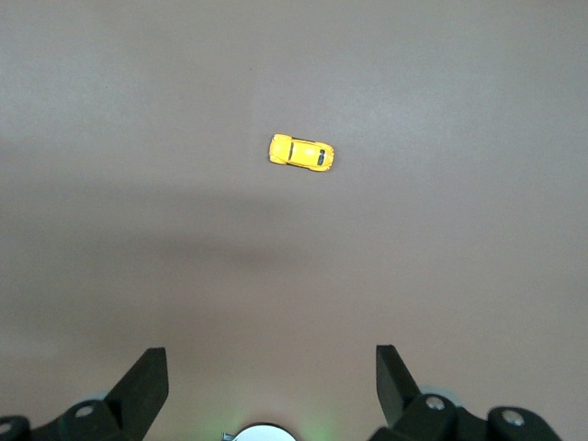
(1) In the image from the wrist camera, what shift lines the gripper up on the yellow beetle car in metres?
Solution: 0.042 m to the right, 0.117 m up
(2) Measured only along the gripper's pointing direction, how far away from the fingertips is the yellow beetle car in metres?
Solution: ~0.409 m
